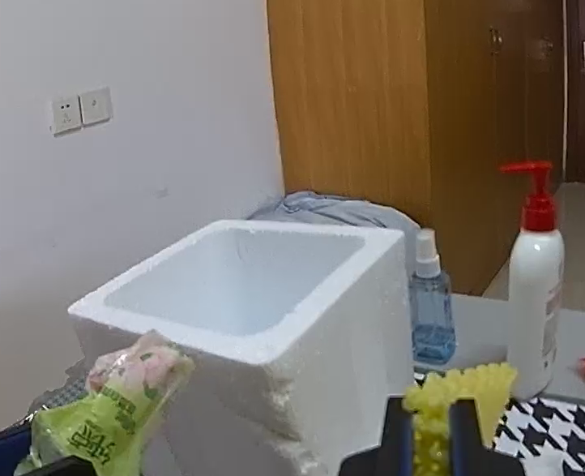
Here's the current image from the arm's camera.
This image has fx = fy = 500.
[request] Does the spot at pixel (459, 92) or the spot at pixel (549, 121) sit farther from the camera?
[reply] The spot at pixel (549, 121)
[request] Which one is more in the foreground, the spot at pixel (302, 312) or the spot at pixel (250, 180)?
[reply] The spot at pixel (302, 312)
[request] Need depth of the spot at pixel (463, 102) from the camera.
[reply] About 5.4 ft
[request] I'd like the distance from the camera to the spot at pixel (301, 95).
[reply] About 5.5 ft
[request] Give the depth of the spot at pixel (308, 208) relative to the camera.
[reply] About 5.6 ft
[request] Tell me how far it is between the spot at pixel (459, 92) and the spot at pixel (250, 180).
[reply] About 2.6 ft
